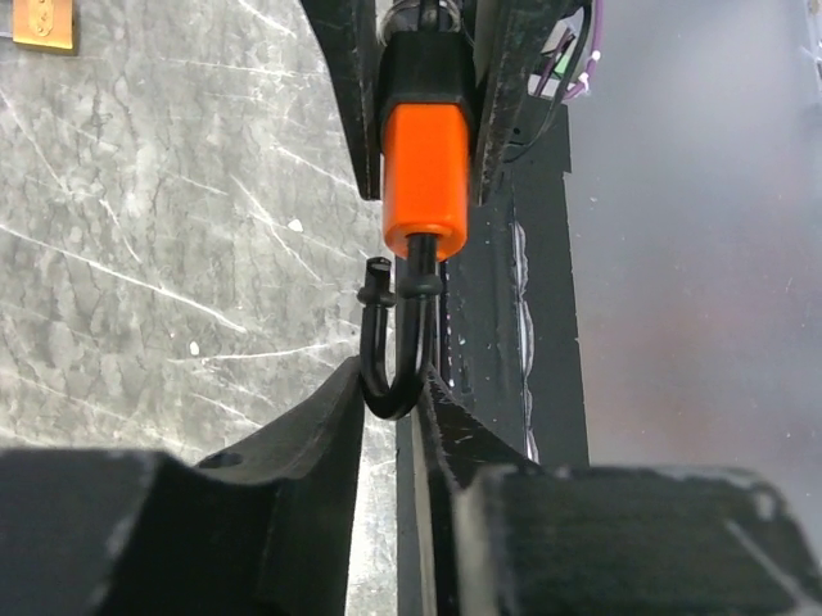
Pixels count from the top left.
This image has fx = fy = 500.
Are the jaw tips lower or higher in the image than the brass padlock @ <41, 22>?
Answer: Lower.
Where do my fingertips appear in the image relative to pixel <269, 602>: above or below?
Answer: Above.
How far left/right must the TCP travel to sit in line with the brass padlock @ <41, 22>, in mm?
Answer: 224 mm left.
